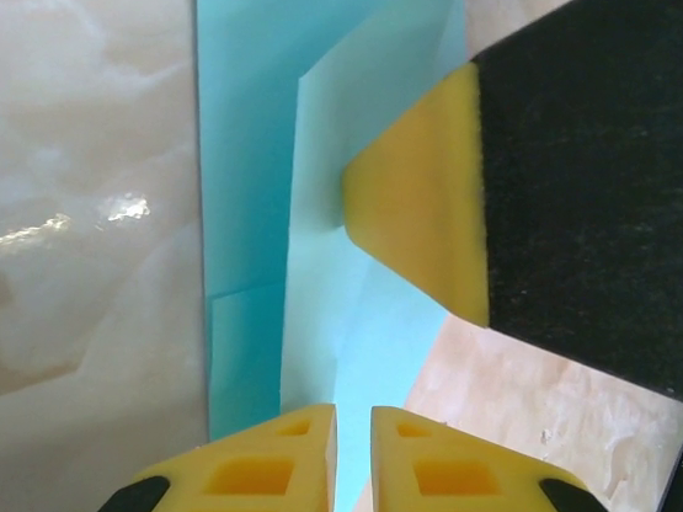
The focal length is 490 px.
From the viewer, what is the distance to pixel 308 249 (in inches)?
4.51

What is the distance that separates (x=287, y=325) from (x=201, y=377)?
0.022m

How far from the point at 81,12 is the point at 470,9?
0.417ft

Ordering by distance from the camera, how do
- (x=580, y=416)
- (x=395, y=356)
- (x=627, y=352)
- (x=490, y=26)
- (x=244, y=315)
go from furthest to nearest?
(x=580, y=416) > (x=490, y=26) > (x=395, y=356) > (x=244, y=315) > (x=627, y=352)

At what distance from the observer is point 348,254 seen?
124mm

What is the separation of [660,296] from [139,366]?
83 mm

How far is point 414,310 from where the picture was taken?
143mm

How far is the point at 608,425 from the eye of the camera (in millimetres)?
252

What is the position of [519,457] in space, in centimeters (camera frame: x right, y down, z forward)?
(2.6, 3.0, 7.0)

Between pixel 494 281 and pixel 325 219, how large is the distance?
0.062 metres

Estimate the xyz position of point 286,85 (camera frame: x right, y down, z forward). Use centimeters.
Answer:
(-1.3, -3.9, 11.1)

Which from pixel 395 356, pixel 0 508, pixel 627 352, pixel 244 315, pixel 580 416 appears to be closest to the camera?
pixel 627 352

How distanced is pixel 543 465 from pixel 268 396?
0.200ft

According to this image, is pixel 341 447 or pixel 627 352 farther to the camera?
pixel 341 447

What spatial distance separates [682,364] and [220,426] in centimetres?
8.3

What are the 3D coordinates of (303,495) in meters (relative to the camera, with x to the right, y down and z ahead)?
(-0.005, 0.030, 0.061)

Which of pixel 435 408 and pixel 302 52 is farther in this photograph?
pixel 435 408

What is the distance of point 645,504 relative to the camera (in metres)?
0.301

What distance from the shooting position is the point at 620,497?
0.267 meters

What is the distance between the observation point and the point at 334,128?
0.113 m

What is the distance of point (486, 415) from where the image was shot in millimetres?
171

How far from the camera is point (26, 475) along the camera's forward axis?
78 millimetres
